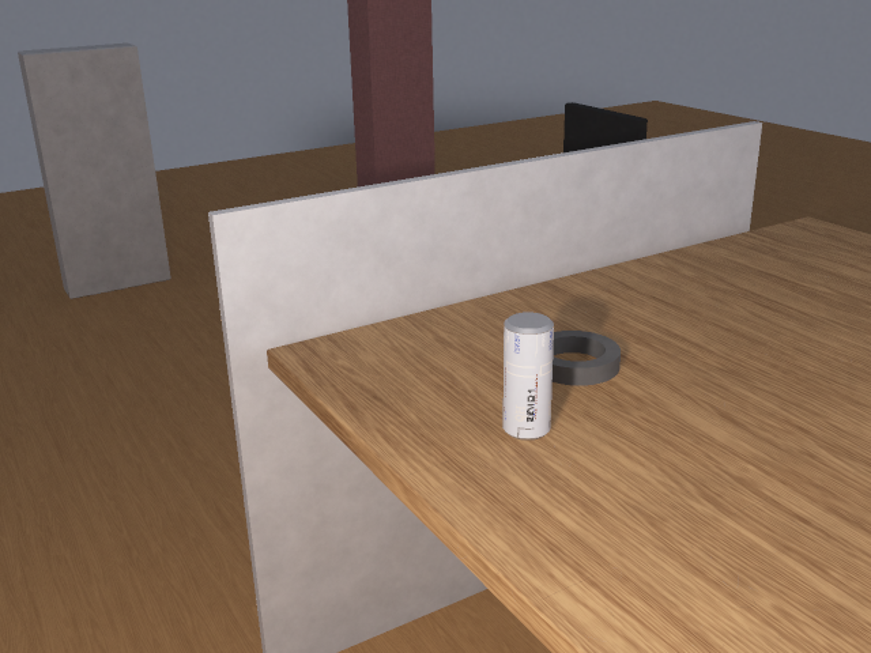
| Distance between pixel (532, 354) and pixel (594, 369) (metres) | 0.183 m |
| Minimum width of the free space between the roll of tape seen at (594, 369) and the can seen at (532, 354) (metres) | 0.096 m |
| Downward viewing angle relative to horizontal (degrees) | 23° |
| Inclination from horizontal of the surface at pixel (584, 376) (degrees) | 90° |
